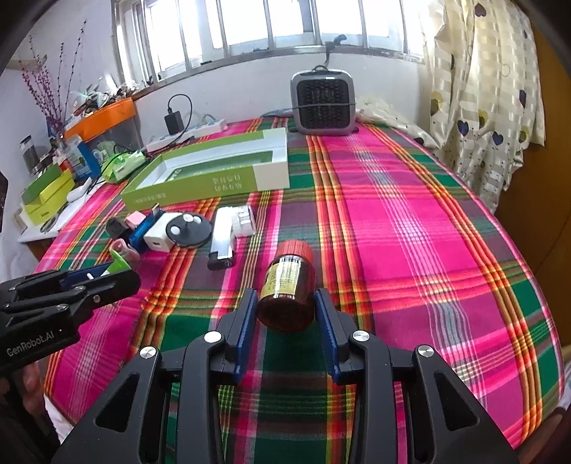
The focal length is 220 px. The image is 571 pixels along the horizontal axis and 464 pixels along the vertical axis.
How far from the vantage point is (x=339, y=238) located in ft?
0.600

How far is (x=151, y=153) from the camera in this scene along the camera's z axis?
52.1 centimetres

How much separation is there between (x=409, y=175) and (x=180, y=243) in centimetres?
28.1

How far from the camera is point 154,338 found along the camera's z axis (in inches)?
5.09

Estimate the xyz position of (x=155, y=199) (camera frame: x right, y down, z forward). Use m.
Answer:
(-0.172, -0.053, 0.255)

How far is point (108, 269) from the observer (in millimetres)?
124

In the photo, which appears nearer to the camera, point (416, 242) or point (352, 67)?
point (416, 242)

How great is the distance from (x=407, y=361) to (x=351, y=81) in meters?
0.418

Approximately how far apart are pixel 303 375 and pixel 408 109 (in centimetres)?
75.6

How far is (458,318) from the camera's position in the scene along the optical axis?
0.109 metres

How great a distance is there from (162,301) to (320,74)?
0.410 metres

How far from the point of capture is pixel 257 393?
0.101 metres

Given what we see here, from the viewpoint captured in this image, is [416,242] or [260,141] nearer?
[416,242]

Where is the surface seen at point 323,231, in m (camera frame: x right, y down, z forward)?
(0.035, -0.007, 0.191)

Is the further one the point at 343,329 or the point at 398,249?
the point at 398,249

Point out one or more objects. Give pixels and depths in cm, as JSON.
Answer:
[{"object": "brown bottle", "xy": [286, 286], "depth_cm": 11.2}, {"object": "green spool", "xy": [119, 262], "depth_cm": 12.4}]

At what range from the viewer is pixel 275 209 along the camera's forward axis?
225 mm

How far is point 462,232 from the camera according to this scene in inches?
6.52
